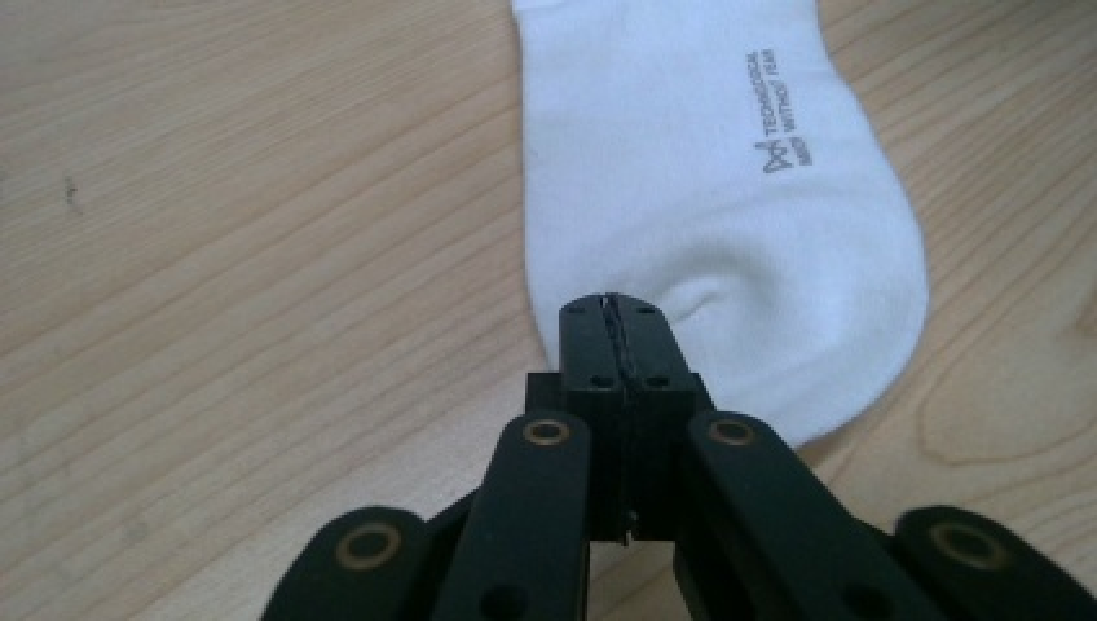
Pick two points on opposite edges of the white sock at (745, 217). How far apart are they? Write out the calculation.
Actual size ≈ 8.6 cm
Opposite edges: (525, 229), (910, 209)
Apparent size = √((910 − 525)² + (229 − 209)²) = 386 px
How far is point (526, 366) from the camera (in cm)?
12.1
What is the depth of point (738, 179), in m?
0.128
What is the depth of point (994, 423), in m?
0.106
